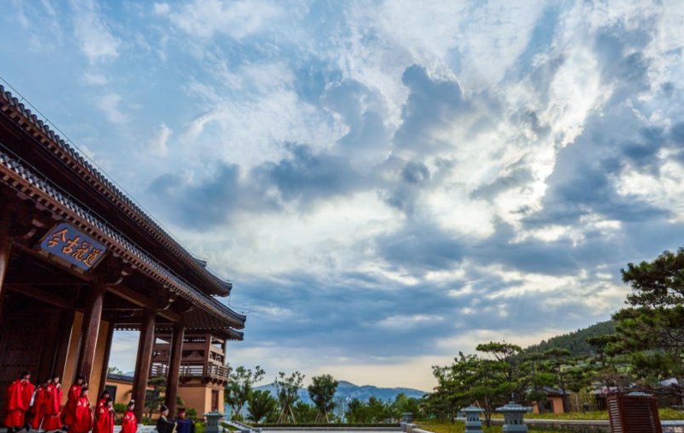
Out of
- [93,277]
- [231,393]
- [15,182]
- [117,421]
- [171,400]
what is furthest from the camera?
[231,393]

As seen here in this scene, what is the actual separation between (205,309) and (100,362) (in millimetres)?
4441

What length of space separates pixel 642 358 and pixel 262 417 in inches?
1469

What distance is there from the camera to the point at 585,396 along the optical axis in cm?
2831

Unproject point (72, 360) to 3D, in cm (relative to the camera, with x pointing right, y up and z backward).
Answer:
(-946, -507, -1634)

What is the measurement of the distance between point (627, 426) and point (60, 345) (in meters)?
16.3

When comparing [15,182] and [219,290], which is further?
[219,290]

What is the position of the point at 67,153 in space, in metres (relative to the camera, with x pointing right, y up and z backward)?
(-6.87, 1.58, -11.57)

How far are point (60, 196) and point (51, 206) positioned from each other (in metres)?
0.50

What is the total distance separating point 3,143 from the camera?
10.9m

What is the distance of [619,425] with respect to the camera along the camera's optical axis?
29.2 ft

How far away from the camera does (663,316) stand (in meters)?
7.29

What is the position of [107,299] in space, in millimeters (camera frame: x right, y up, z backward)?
(-8558, -3044, -16908)

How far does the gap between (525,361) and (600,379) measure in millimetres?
7332

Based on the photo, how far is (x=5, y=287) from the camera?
12721 millimetres

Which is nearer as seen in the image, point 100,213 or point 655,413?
point 655,413

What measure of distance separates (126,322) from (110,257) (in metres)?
7.81

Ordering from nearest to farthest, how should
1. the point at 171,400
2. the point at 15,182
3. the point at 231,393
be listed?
1. the point at 15,182
2. the point at 171,400
3. the point at 231,393

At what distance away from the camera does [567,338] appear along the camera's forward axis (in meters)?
72.9

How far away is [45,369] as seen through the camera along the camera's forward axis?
14617 mm

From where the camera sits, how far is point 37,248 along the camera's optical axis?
1058 cm

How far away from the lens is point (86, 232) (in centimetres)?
1076

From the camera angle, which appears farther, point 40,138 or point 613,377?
point 613,377
